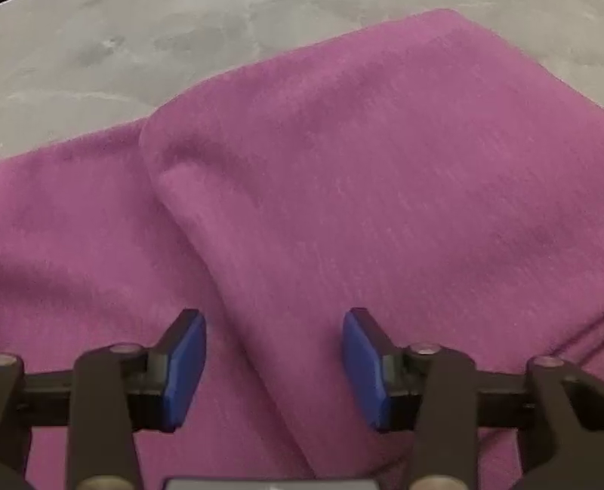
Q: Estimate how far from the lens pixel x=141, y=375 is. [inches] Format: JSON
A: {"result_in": 3.9}
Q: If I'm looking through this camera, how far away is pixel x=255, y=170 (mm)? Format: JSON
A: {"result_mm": 179}
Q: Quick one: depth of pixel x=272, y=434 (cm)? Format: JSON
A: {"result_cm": 14.8}
